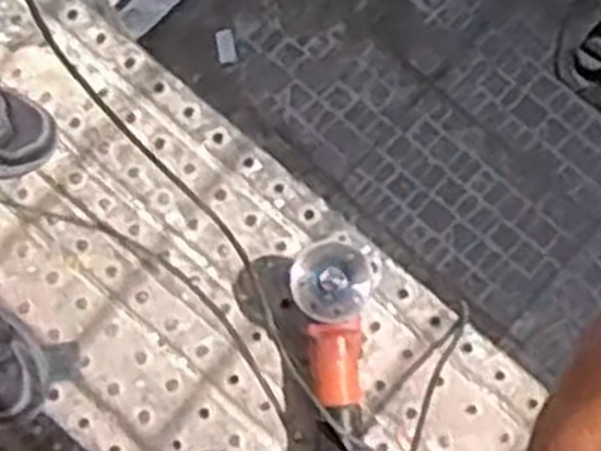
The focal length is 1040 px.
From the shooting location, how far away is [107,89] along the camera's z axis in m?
1.276

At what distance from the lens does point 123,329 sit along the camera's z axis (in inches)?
48.12

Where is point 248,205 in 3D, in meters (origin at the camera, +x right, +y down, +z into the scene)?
(-0.063, -0.024, 1.258)

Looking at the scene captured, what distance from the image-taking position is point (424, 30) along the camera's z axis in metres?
2.179

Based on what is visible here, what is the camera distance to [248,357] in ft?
3.995

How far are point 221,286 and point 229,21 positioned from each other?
1046 millimetres

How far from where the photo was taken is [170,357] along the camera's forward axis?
1.223m

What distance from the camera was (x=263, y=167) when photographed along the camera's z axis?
127.4 cm

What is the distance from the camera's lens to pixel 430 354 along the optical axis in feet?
4.057

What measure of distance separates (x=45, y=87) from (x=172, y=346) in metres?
0.356

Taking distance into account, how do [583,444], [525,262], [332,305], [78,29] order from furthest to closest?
[525,262]
[78,29]
[332,305]
[583,444]

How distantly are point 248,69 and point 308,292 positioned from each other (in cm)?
107.8

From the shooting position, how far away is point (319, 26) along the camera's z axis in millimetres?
2163

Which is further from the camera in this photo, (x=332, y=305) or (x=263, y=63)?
(x=263, y=63)

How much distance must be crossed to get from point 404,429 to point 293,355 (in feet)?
0.510

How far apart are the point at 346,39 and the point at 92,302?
1.096 m

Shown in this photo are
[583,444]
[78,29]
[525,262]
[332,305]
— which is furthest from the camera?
[525,262]

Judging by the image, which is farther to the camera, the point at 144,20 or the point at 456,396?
the point at 144,20

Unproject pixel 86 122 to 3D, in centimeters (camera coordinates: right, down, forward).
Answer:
(-26.1, -12.5, 127.1)

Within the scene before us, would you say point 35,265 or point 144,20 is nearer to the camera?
point 35,265

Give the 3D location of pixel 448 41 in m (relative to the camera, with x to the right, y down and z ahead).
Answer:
(0.305, -0.379, 2.178)

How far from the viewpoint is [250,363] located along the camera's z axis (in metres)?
1.217

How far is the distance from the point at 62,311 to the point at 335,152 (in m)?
0.987
